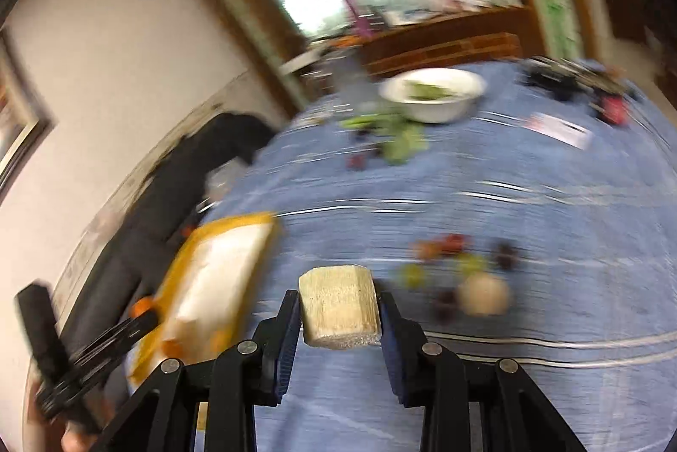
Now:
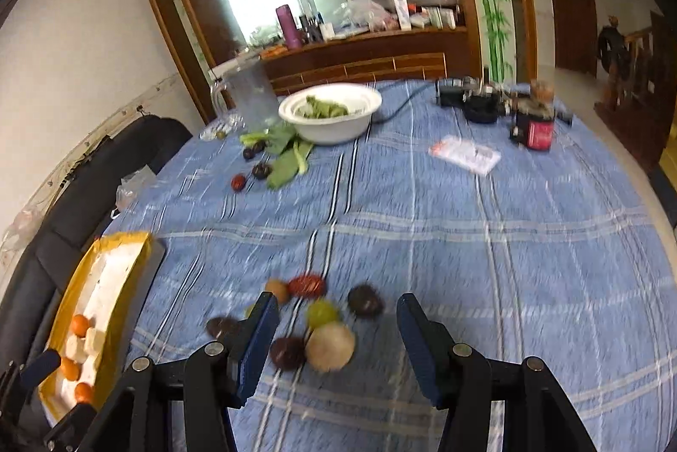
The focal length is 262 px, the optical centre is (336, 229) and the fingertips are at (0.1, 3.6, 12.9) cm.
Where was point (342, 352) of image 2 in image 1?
[498, 299]
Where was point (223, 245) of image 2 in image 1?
[355, 218]
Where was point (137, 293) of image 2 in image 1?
[261, 269]
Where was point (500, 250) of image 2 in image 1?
[600, 212]
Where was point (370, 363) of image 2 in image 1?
[516, 308]
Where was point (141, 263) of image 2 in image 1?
[260, 242]
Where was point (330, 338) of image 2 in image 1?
[486, 288]
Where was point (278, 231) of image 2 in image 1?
[411, 202]
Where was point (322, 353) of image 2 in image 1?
[481, 301]
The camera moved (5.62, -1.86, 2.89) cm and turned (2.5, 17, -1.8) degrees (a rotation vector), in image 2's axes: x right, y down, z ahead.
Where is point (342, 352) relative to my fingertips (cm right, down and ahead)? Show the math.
Same point in image 1: (498, 299)
Lens distortion: too large to triangulate
Estimated depth ≈ 15.1 cm
Right of the camera ≈ 0.4 cm
Down from the camera ≈ 7.7 cm
Offset = (right, down, depth) - fingertips = (0.4, 7.7, 15.1) - (0.1, 3.6, 12.9) = (0.3, 4.1, 2.2) cm
If I closed now, would that point be between the fingertips? no
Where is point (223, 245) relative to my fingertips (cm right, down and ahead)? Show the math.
Same point in image 1: (355, 218)
Lens distortion: too large to triangulate
Estimated depth ≈ 27.3 cm
Right of the camera ≈ -12.5 cm
Down from the camera ≈ 1.8 cm
Offset = (right, down, depth) - fingertips = (-12.5, 1.8, 27.3) - (0.1, 3.6, 12.9) = (-12.6, -1.8, 14.4) cm
If I closed now, would that point be between the fingertips? no
